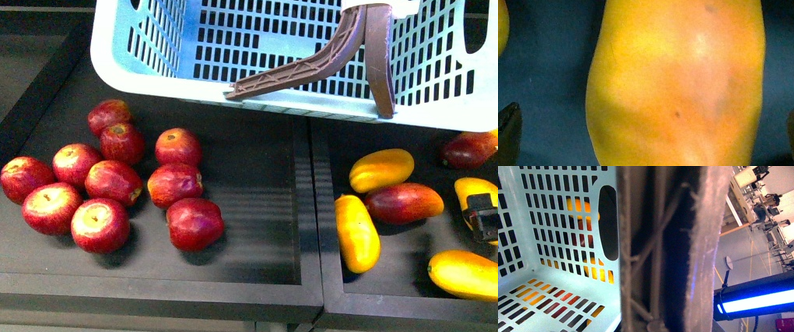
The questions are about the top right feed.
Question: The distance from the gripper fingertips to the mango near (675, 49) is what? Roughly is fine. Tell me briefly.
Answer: The mango near (675, 49) is 2 cm away.

